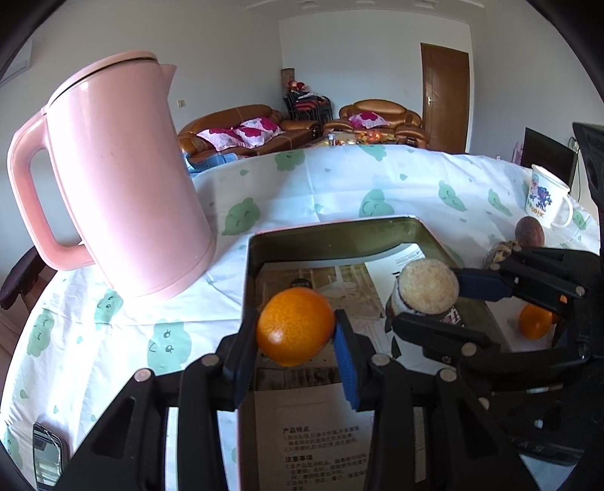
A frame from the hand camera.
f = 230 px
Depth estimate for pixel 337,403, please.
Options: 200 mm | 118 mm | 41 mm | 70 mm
118 mm
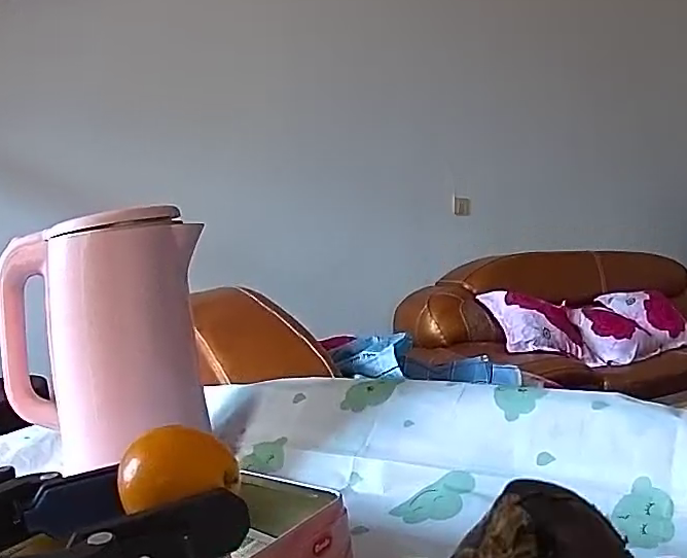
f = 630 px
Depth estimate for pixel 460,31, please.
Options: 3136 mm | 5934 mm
3136 mm
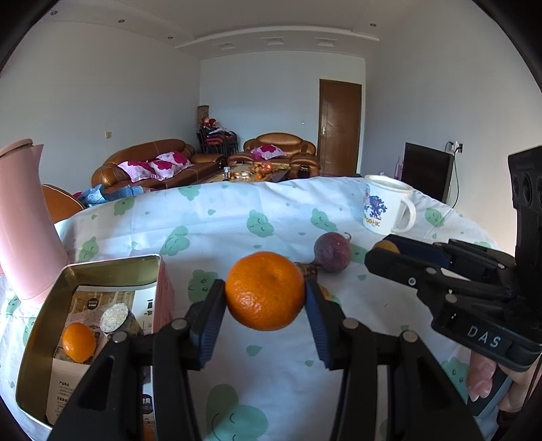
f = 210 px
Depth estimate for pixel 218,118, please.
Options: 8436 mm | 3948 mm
3948 mm
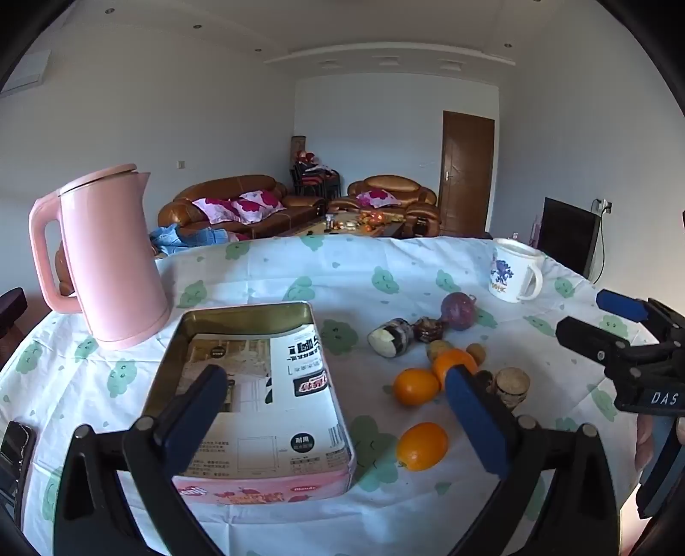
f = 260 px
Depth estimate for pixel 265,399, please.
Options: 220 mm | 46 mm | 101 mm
220 mm
